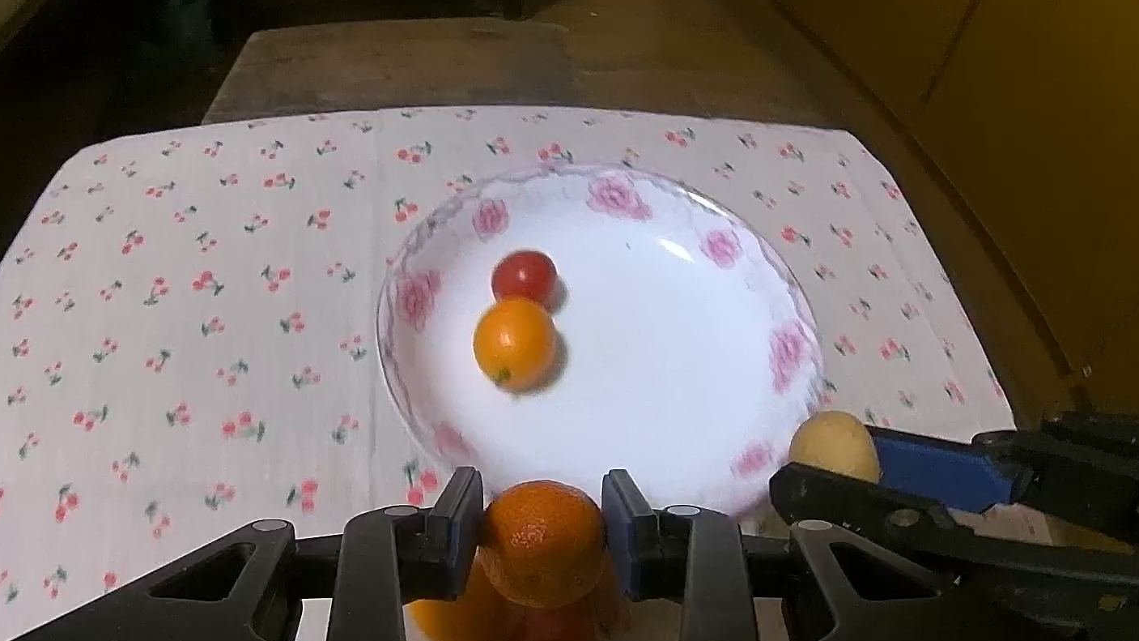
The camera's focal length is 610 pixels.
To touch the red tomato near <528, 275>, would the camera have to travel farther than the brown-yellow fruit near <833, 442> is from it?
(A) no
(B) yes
(B) yes
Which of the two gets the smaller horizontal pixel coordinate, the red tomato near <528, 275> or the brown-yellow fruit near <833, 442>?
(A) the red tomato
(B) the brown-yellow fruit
(A) the red tomato
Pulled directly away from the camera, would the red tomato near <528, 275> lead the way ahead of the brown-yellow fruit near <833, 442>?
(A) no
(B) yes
(B) yes
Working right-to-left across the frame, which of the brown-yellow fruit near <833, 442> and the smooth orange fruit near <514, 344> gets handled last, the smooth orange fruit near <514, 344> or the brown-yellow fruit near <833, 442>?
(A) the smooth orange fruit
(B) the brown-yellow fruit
(A) the smooth orange fruit
